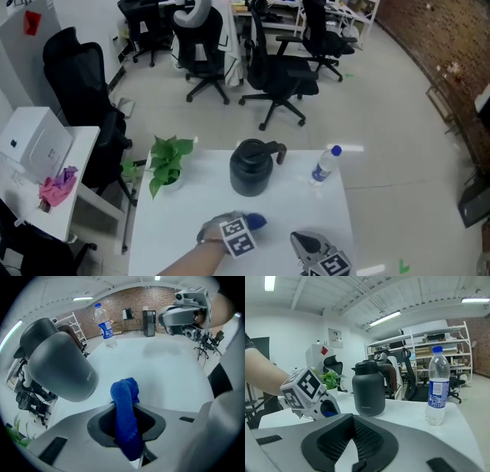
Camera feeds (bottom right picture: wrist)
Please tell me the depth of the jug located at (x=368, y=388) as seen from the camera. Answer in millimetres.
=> The jug located at (x=368, y=388) sits about 284 millimetres away.
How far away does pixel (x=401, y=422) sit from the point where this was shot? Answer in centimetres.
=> 24.5 centimetres, roughly.
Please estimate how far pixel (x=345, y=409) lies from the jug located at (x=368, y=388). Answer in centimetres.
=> Around 18.7 centimetres, point to point.
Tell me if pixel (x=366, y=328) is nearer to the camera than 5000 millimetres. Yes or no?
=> Yes.
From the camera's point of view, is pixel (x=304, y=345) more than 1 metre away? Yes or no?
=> Yes.
